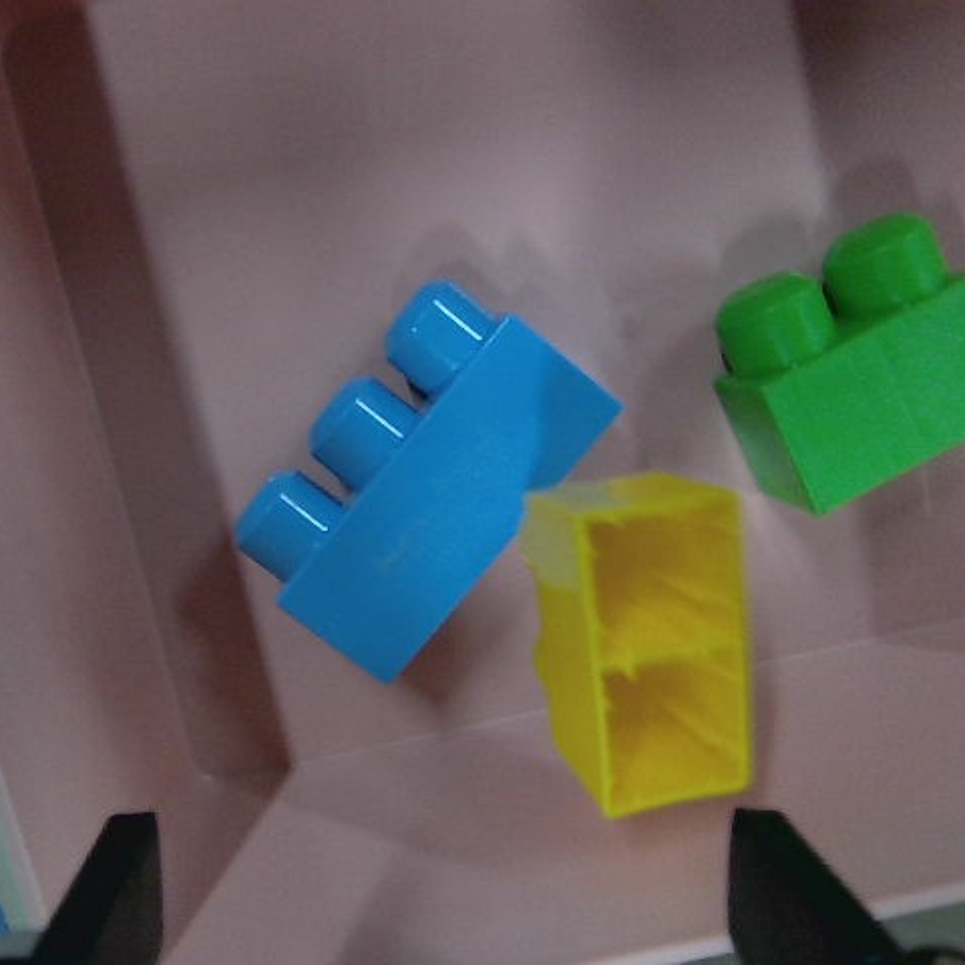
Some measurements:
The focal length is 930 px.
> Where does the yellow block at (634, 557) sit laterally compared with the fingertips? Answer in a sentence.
The horizontal offset in the image from the tool tip to the yellow block at (634, 557) is 4.9 centimetres to the right.
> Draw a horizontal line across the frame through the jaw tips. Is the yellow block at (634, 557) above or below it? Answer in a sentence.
In the frame, the yellow block at (634, 557) is above the jaw tips.
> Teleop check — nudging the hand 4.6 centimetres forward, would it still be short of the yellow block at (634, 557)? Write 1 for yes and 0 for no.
1
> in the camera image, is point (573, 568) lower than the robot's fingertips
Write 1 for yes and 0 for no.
0.
